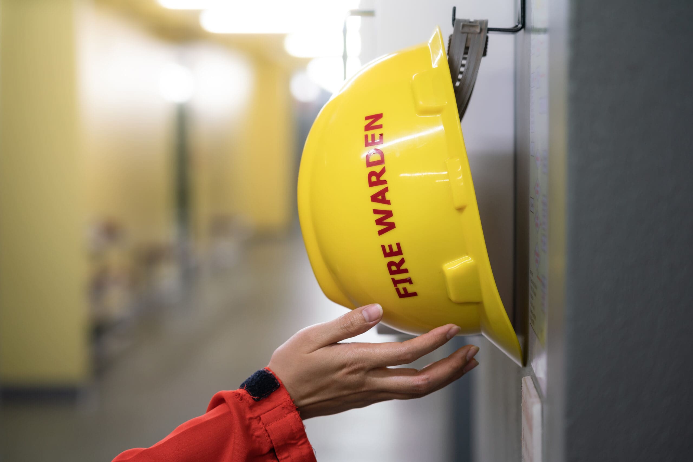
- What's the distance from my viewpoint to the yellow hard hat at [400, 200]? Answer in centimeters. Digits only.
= 59.9
